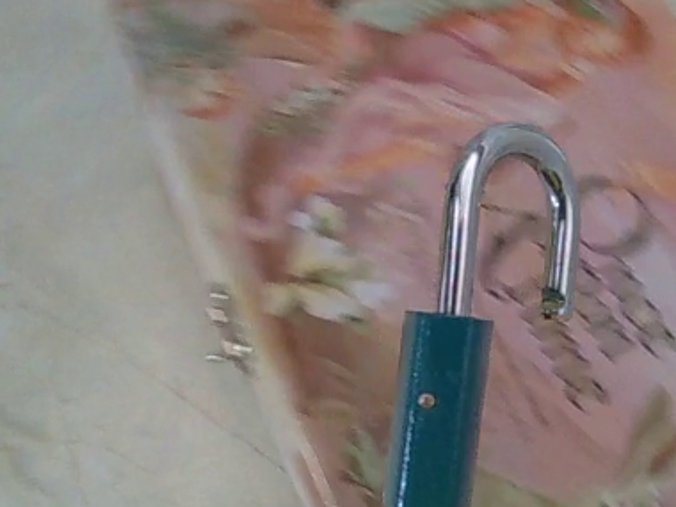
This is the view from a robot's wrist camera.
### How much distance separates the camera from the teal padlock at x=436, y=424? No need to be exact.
8 centimeters

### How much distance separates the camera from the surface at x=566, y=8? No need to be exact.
24 centimeters

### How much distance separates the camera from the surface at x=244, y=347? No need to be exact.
18 centimeters

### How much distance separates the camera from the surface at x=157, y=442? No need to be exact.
24 centimeters

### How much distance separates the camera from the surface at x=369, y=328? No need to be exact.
18 centimeters

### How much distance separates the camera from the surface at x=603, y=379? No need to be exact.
18 centimeters

